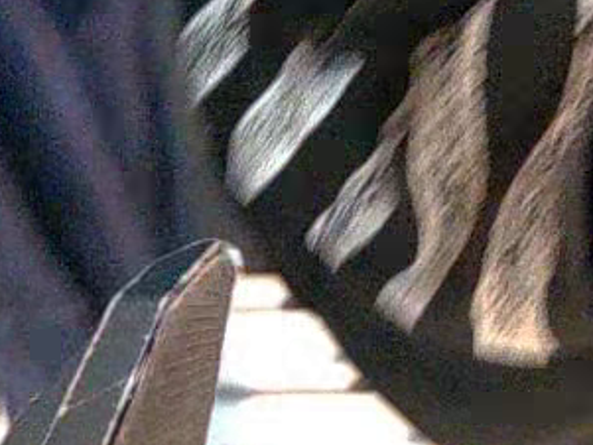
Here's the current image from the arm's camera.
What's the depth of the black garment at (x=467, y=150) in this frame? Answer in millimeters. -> I'd estimate 287 millimeters.
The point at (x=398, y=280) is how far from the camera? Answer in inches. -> 15.1 inches or so.
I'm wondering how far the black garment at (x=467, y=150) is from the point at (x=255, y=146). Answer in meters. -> Best guess: 0.181 meters.
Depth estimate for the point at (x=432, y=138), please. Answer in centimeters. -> It's about 31.0 centimeters away.
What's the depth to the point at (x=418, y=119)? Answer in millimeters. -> 315 millimeters, roughly.
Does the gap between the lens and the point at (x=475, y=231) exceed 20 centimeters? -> yes
